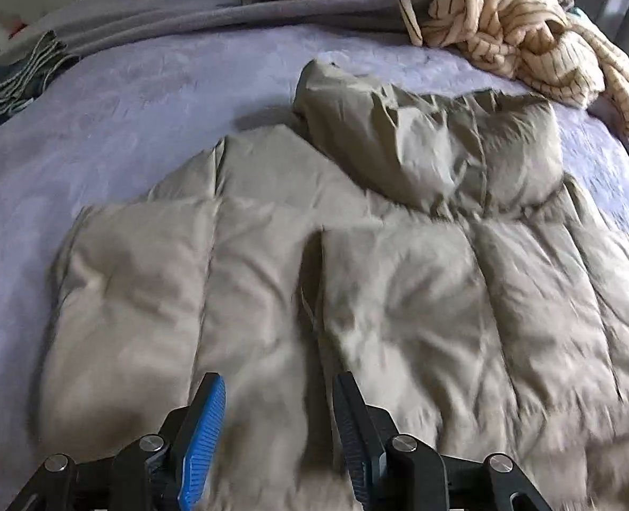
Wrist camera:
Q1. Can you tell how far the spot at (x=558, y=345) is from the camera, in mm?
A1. 144 millimetres

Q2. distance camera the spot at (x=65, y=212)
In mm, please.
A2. 224 millimetres

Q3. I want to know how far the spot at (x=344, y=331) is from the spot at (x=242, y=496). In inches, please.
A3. 3.6 inches

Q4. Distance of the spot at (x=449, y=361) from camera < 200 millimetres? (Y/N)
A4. Y

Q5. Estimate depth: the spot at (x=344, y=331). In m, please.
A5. 0.152 metres

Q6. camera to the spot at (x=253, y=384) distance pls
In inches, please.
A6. 5.6 inches

